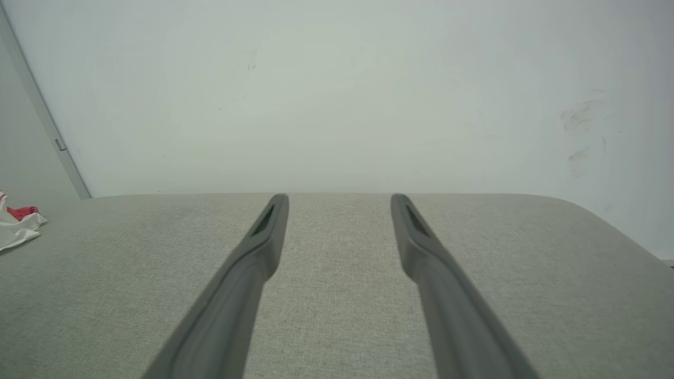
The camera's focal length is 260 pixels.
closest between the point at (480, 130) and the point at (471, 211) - The point at (471, 211)
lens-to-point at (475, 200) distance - 0.46 m
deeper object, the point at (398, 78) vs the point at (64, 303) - The point at (398, 78)
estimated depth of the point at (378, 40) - 0.54 m
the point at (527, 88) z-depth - 0.54 m
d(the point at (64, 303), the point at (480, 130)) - 0.76 m
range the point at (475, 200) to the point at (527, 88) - 0.30 m
